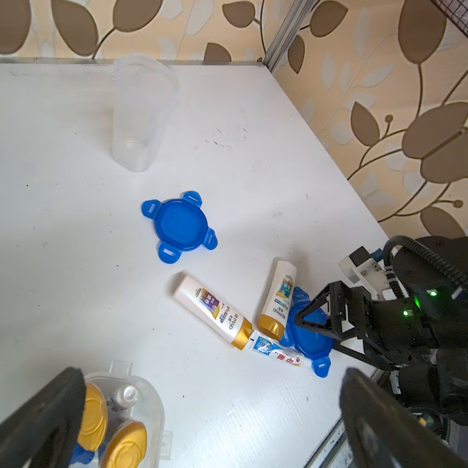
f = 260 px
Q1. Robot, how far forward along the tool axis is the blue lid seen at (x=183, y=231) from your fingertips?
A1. about 30.1 centimeters

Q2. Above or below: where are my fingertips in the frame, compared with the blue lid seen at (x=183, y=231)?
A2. below

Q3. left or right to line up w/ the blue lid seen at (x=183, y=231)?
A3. left

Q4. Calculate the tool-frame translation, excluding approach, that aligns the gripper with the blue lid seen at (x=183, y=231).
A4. left by 4.4 centimeters, down by 9.3 centimeters

